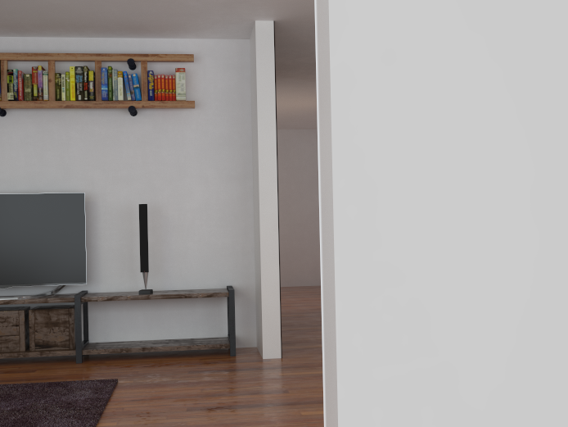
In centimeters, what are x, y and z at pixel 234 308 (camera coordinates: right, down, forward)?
(-38, 72, 551)

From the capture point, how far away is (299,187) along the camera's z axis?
1161cm

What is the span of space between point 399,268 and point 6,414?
346 centimetres

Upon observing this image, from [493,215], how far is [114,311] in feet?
16.8

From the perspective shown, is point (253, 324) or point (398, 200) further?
point (253, 324)

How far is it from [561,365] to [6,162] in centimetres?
539

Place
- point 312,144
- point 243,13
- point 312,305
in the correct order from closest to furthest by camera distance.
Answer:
point 243,13 < point 312,305 < point 312,144

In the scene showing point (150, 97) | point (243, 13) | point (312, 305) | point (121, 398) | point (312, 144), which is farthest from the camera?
point (312, 144)

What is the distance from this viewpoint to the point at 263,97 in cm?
540

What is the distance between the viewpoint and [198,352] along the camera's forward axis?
18.8 ft

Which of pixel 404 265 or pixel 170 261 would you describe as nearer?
pixel 404 265

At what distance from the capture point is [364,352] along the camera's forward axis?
940 mm

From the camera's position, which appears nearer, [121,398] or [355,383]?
[355,383]

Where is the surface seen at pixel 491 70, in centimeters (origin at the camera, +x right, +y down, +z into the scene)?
(28, -19, 97)

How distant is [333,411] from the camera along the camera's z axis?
0.96 m

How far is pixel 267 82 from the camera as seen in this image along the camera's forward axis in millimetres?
5408

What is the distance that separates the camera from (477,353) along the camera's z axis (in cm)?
96

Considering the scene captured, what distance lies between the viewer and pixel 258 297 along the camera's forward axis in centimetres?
566

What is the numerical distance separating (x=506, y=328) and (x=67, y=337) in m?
4.93

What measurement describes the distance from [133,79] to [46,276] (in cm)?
165

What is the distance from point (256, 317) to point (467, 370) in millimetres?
4956

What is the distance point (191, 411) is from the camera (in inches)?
154

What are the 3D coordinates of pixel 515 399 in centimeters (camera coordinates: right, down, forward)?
(31, 25, 96)
